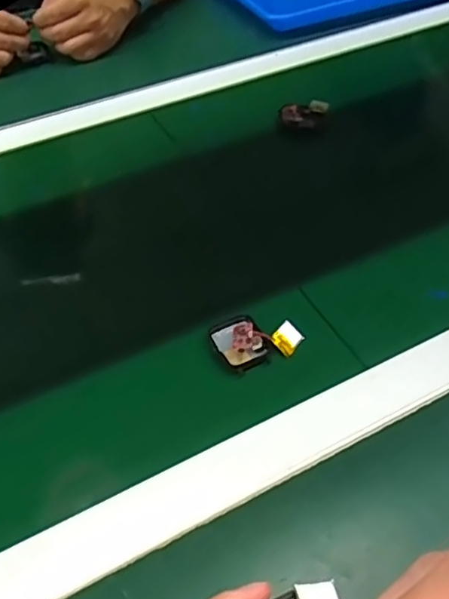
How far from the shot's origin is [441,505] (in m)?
0.354

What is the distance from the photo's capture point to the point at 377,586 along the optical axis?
1.057ft

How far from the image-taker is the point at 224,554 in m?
0.333

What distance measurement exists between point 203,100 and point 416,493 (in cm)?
81.6

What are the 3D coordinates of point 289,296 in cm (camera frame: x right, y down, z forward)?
(5.3, -0.2, 47.6)

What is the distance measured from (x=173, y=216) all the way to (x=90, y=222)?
6.11 inches

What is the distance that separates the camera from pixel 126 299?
1.087m

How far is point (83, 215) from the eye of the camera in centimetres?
106.9

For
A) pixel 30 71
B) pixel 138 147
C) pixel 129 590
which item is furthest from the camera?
pixel 138 147

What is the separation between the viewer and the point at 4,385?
952 mm

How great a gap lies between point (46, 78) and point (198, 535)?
61.8 centimetres

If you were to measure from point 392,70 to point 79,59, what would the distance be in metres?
1.259

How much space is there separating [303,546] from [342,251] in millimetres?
789

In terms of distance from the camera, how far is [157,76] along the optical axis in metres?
0.794

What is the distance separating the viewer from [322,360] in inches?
16.92

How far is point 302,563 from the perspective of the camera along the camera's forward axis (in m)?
0.330

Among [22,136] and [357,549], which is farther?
[22,136]

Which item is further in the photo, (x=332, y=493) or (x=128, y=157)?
(x=128, y=157)

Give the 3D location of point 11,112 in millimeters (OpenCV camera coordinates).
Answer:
(-268, -235, 747)

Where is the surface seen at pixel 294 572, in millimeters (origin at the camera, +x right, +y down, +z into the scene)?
(39, 152, 328)

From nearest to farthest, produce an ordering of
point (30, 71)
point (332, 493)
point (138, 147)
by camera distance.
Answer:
point (332, 493) → point (30, 71) → point (138, 147)

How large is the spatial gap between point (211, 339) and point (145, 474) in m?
0.107
